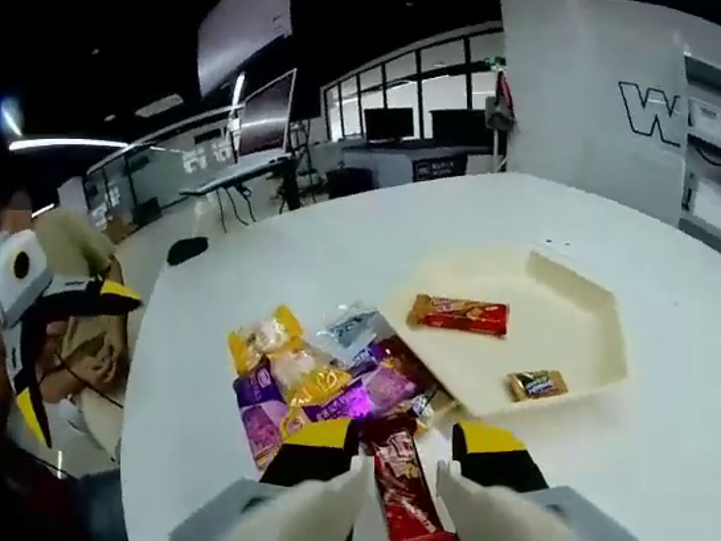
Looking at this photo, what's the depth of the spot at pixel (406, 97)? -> 3.866 meters
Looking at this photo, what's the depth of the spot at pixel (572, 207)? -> 0.537 meters
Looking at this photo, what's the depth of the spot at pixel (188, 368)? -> 0.227 meters
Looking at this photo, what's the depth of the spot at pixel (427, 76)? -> 3.365 meters
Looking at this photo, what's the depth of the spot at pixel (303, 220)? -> 0.569 meters
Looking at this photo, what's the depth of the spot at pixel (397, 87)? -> 3.940 meters
